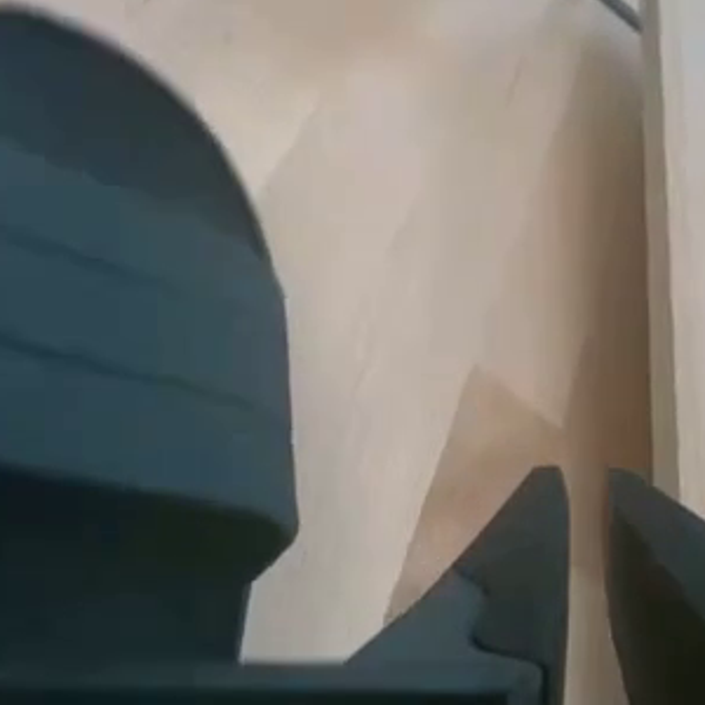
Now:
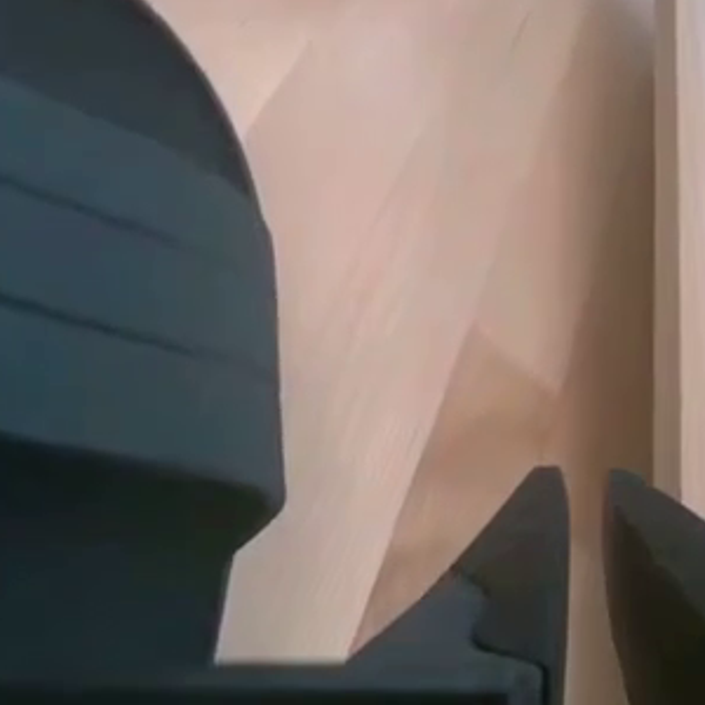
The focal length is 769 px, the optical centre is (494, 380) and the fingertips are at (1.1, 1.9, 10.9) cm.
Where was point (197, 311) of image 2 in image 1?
[215, 357]
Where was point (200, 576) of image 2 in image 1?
[220, 604]
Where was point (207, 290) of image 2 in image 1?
[224, 338]
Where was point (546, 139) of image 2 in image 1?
[542, 188]
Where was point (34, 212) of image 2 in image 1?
[70, 274]
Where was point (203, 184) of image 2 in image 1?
[219, 243]
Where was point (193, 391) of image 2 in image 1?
[211, 429]
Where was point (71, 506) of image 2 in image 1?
[103, 536]
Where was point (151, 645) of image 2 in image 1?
[166, 658]
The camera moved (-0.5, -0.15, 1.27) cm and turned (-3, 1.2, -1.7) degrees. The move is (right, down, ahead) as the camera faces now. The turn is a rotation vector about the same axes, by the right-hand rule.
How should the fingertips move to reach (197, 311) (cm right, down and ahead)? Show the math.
Match in image 1: (215, 357)
Lens distortion: small
Without the rotation = (215, 357) rotated by (3, -1.2, 1.7) degrees = (197, 308)
Shift in y = 308 - 311 = -3 px, too small to triangulate
Depth by eye ≈ 14.4 cm
Right of the camera = (x - centre x) × depth / focal length = (197 - 494) × 14.4 / 769 = -5.6 cm
Down from the camera = (y - centre y) × depth / focal length = (311 - 380) × 14.4 / 769 = -1.3 cm
Offset = (right, down, depth) - fingertips = (-5.6, -1.3, 14.4) - (1.1, 1.9, 10.9) = (-6.7, -3.2, 3.5) cm
Is that point where the fingertips would close? no
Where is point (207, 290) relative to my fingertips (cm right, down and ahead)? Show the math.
Match in image 1: (224, 338)
Lens distortion: small
Without the rotation = (224, 338) rotated by (3, -1.2, 1.7) degrees = (206, 289)
Shift in x = 206 - 207 = -1 px, too small to triangulate
Depth by eye ≈ 14.7 cm
Right of the camera = (x - centre x) × depth / focal length = (207 - 494) × 14.7 / 769 = -5.5 cm
Down from the camera = (y - centre y) × depth / focal length = (290 - 380) × 14.7 / 769 = -1.7 cm
Offset = (right, down, depth) - fingertips = (-5.5, -1.7, 14.7) - (1.1, 1.9, 10.9) = (-6.6, -3.6, 3.8) cm
Is that point where the fingertips would close? no
